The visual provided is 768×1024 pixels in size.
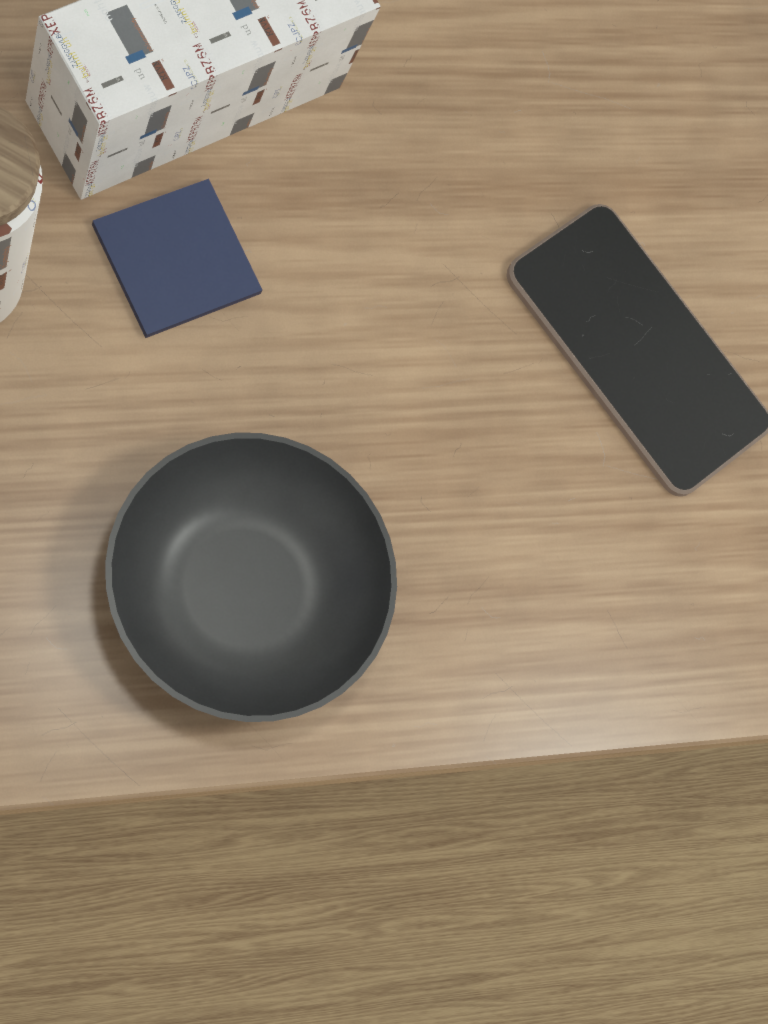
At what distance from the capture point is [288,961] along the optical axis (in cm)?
158.0

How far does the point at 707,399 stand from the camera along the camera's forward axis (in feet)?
3.45

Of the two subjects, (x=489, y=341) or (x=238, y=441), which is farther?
(x=489, y=341)

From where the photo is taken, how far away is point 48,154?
39.42 inches

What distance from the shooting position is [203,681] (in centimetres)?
94.1

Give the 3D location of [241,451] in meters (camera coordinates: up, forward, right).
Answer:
(0.030, 0.961, -0.071)

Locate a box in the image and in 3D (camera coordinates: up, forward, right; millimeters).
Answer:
(179,75), at (211, 928, -99)

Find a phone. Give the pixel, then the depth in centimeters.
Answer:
(639,349), 105.0 centimeters

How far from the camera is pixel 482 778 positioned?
1.66m

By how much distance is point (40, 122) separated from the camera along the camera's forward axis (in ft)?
3.28

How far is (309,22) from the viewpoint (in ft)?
3.12

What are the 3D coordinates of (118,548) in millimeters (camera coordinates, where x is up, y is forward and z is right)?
(-18, 931, -129)

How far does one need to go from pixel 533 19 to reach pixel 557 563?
317 millimetres

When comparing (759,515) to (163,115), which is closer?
(163,115)

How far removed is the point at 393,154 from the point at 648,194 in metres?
0.15

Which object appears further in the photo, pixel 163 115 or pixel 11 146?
pixel 163 115

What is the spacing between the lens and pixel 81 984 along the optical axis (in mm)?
1536

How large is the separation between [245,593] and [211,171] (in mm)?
230

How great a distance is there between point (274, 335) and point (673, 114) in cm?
27.7
